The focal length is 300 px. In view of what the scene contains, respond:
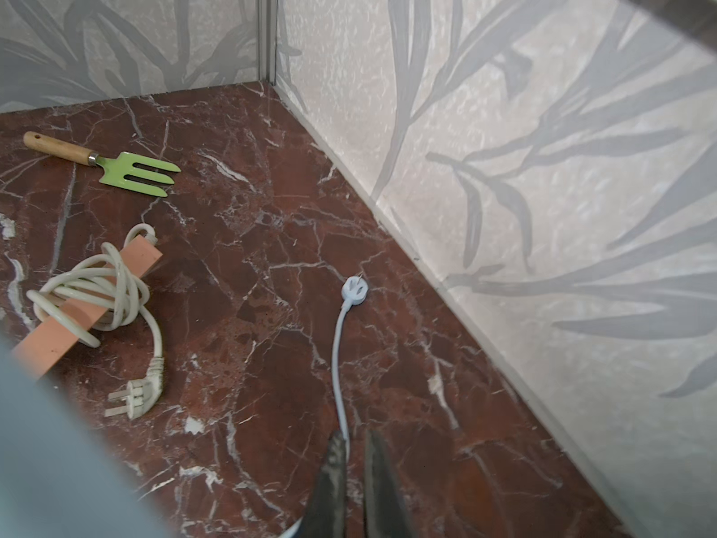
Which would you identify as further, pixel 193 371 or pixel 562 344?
pixel 562 344

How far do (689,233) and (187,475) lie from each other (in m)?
0.516

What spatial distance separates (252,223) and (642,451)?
1.928ft

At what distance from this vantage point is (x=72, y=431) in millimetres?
289

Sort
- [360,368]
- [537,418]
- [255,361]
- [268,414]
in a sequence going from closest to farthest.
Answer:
[268,414], [255,361], [360,368], [537,418]

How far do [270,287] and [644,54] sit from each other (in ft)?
1.445

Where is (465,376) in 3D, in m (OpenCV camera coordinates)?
(0.150, 0.142, 0.429)

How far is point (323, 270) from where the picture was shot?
1.501 feet

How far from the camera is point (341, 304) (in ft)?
1.430

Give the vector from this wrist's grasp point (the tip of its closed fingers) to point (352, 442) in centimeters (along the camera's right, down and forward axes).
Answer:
(-0.6, 13.6, 25.4)

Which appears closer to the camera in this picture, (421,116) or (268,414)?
(268,414)

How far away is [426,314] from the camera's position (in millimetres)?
463

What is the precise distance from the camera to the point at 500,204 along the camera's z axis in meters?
0.400

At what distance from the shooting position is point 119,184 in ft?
1.425

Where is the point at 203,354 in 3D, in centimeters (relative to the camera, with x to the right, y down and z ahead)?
(-18.6, 9.5, 35.5)

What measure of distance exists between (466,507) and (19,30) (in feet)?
2.819

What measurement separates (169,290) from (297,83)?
483 millimetres

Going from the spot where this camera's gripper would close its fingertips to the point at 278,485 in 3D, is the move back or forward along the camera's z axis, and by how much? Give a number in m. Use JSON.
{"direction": "forward", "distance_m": 0.216}

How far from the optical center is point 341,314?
0.421m

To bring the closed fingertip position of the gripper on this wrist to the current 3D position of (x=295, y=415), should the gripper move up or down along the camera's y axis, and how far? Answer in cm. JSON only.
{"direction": "down", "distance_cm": 10.7}

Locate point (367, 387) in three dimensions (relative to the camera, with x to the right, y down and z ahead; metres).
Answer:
(0.011, 0.141, 0.385)

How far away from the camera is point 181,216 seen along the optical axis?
1.447 feet

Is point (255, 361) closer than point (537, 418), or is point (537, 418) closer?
point (255, 361)

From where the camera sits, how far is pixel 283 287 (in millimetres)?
426

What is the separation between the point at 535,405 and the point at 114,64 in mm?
873

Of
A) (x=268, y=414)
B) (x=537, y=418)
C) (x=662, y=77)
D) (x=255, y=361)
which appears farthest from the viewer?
(x=537, y=418)

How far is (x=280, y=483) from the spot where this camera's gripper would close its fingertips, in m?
0.279
